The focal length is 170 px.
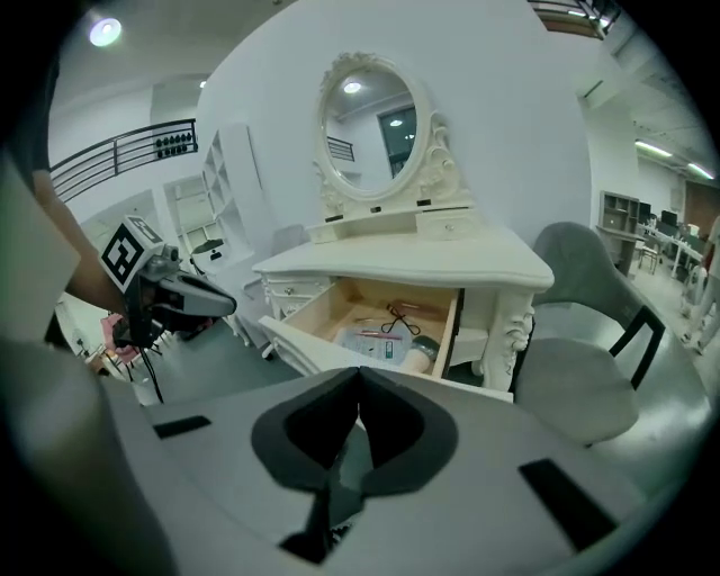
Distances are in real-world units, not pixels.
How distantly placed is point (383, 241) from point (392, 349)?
0.37 meters

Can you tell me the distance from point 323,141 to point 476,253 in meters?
0.85

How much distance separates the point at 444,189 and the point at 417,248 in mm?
314

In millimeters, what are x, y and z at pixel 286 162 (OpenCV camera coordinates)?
(-481, -809, 915)

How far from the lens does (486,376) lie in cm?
32.5

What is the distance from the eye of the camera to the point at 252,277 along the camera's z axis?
4.135ft

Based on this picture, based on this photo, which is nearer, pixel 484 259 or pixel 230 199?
pixel 484 259

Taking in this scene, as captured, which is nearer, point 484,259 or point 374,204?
point 484,259

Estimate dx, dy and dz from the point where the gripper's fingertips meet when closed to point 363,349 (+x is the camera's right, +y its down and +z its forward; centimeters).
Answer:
(1.5, 7.2, 21.6)

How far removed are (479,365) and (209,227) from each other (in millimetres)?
4790

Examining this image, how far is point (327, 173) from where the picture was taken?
73.3 centimetres

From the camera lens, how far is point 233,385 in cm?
104.4

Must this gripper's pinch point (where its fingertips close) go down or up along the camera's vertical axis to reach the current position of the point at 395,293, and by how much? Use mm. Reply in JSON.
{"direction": "up", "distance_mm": 34}

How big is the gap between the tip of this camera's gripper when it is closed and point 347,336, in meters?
0.27

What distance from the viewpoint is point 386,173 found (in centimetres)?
63.6

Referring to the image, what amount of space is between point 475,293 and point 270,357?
4.739 ft

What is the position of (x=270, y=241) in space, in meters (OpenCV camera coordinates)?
(-0.773, -0.389, 1.346)

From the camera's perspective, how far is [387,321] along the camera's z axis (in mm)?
390

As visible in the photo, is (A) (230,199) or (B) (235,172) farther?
(A) (230,199)

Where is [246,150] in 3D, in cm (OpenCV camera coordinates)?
(-93.8, -113.1, 102.6)

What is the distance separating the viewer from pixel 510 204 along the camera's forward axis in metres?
0.44

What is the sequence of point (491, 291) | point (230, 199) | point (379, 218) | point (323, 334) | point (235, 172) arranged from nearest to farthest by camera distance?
point (491, 291) → point (323, 334) → point (379, 218) → point (235, 172) → point (230, 199)

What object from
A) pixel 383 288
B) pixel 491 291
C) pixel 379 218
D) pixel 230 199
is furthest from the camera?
pixel 230 199

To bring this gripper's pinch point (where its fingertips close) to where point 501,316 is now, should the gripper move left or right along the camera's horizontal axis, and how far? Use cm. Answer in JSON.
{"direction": "right", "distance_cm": 27.3}

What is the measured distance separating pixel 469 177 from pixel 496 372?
1.987 ft

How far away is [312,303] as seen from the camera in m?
0.41

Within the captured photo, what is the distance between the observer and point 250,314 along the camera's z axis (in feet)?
4.13
